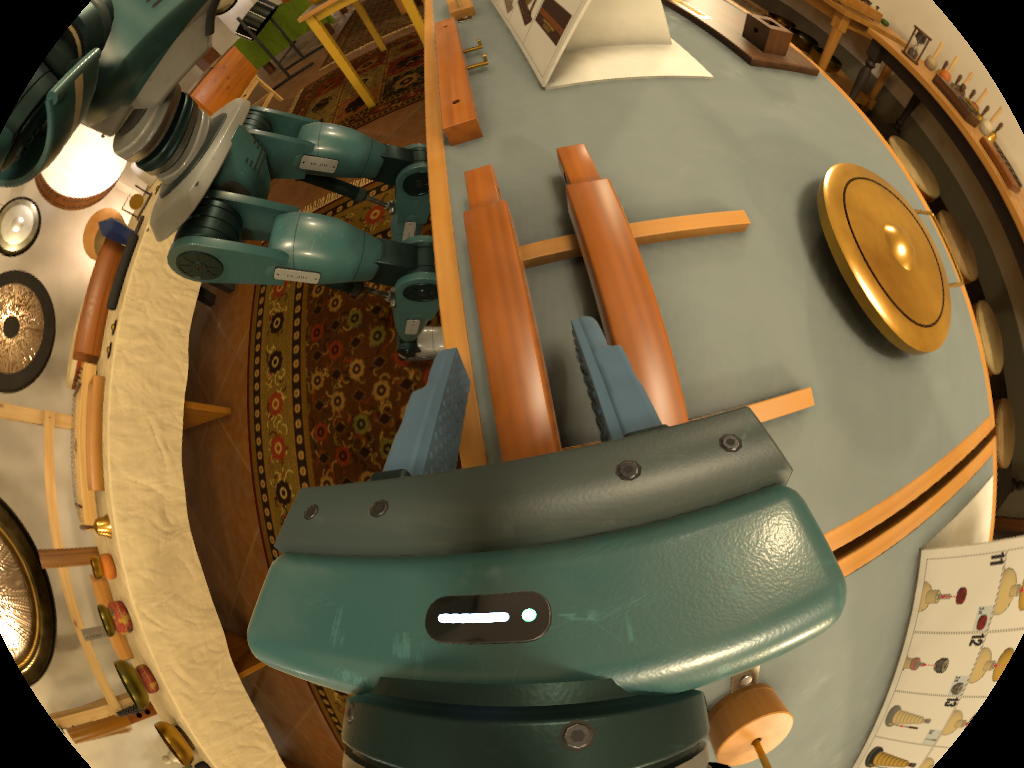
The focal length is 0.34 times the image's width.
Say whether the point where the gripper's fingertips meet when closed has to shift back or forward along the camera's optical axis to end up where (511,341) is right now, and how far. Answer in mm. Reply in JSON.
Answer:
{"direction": "forward", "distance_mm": 19}

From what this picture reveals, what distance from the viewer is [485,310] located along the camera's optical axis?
0.581 ft

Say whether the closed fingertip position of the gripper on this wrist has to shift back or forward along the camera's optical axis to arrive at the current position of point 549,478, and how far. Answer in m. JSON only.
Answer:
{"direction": "back", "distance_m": 0.091}

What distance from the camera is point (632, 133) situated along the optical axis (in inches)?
8.77

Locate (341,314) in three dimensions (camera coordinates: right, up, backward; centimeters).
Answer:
(-64.2, 26.2, -116.7)

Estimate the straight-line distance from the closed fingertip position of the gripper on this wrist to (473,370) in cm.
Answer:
7.0

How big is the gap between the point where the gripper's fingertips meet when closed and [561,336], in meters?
0.064

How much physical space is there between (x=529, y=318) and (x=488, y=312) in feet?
0.073

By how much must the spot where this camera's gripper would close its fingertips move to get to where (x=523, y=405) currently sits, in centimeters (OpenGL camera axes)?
(0.3, -2.5, -1.3)

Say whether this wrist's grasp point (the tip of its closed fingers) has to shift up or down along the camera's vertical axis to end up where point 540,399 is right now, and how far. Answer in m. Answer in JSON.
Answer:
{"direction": "down", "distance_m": 0.022}

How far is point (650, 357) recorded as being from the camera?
0.512 ft

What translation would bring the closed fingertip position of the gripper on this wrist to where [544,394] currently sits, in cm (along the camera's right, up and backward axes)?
(1.3, -1.9, -1.2)

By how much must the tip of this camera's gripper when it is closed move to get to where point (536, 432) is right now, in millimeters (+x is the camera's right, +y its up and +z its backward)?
(9, -37, -10)

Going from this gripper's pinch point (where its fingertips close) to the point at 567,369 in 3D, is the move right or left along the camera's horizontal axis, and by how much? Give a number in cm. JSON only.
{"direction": "right", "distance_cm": 3.1}

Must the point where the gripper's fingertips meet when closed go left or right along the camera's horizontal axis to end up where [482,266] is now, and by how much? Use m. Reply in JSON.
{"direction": "left", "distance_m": 0.019}

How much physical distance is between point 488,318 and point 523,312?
0.73 inches

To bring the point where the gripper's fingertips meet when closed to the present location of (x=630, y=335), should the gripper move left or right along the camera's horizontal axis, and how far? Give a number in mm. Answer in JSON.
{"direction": "right", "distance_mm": 55}

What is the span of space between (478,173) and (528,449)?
17.9 centimetres

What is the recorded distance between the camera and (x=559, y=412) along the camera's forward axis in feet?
0.659

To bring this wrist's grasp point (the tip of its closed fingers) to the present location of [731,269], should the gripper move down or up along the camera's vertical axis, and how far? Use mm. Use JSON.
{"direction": "up", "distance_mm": 63}
